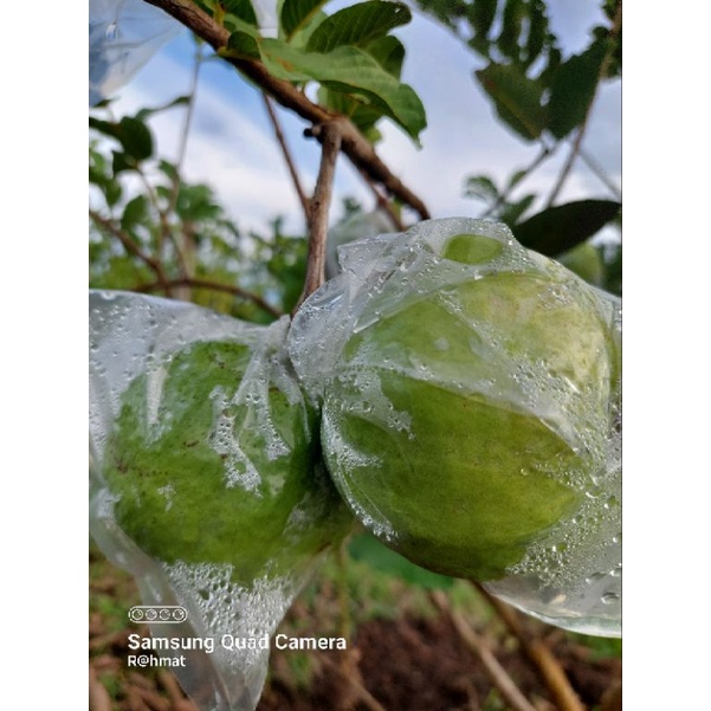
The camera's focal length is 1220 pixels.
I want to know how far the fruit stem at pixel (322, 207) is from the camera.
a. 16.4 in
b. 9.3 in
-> a
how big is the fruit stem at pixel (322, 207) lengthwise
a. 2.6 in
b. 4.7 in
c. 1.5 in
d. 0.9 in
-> a
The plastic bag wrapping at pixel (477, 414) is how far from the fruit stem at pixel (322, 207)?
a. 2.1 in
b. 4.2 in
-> b
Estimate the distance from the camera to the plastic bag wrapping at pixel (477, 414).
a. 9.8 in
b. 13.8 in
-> b
